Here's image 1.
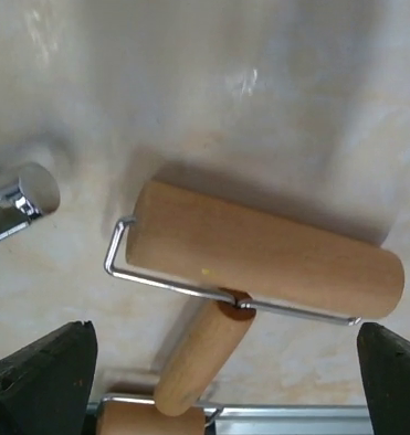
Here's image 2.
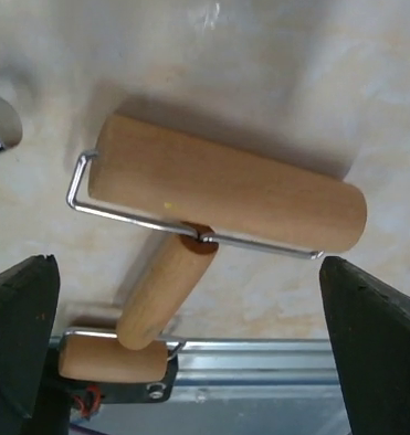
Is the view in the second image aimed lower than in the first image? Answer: yes
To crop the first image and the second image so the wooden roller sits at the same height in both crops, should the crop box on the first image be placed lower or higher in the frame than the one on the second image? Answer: lower
